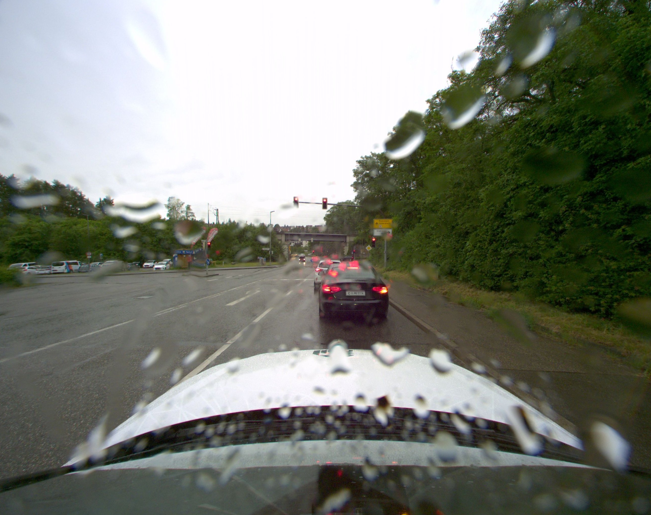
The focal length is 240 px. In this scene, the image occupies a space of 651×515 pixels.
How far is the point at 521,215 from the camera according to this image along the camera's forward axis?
627 centimetres

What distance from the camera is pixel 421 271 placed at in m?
13.5

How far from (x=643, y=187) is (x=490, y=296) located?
4288 mm

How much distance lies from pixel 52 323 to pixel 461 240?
13063mm

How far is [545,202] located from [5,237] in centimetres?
9211

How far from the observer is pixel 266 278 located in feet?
60.8

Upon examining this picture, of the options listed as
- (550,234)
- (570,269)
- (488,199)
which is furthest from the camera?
(488,199)

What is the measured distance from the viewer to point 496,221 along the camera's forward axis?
7548 mm

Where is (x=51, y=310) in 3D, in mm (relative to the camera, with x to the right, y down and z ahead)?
(-8895, 1687, 8104)

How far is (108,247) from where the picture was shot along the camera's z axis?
57.5 m

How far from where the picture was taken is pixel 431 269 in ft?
41.3

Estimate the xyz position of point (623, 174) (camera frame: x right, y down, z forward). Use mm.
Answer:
(5279, -1456, 4239)

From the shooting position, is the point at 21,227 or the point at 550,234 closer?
the point at 550,234

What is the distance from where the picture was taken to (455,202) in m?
10.7

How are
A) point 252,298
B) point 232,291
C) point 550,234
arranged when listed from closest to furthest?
1. point 550,234
2. point 252,298
3. point 232,291

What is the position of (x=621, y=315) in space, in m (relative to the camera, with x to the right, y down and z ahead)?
(5.37, 1.04, 4.34)

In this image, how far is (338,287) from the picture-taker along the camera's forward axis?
18.6 feet

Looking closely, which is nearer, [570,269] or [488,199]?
[570,269]

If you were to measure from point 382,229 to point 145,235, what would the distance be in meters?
54.6

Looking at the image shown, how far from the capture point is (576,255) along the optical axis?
17.7 feet

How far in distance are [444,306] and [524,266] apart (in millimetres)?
2282

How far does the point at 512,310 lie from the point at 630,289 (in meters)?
1.85
